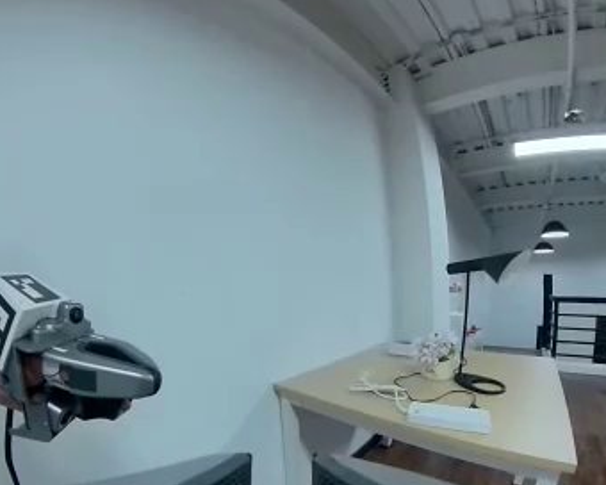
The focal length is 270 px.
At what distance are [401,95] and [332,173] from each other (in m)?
1.226

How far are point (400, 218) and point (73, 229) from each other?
1939 millimetres

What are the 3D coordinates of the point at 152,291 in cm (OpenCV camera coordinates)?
(-43.6, 12.3, 70.4)

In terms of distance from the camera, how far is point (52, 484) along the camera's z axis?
33.4cm

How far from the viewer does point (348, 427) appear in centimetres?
125.8

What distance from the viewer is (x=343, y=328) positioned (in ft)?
4.439

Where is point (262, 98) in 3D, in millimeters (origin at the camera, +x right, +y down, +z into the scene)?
(-167, -647, 1200)

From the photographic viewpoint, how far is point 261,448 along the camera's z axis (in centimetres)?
84.0

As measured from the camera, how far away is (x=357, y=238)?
1.576 metres

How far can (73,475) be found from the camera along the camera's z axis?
0.385 m

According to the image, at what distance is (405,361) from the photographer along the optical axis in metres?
1.204

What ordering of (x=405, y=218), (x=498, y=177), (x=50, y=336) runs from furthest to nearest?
(x=498, y=177), (x=405, y=218), (x=50, y=336)

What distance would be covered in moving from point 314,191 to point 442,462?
5.846 feet

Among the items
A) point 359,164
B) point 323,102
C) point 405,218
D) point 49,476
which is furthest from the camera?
point 405,218

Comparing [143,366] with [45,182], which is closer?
[143,366]

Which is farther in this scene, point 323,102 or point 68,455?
point 323,102

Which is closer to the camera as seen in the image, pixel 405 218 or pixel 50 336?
pixel 50 336

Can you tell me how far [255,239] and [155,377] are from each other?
2.833ft

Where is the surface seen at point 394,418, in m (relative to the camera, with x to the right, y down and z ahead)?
(0.269, 0.469, 0.621)

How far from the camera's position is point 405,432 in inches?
22.65

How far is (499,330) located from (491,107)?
4.526 metres

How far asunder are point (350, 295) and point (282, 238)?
1.795 ft

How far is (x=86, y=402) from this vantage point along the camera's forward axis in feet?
0.596
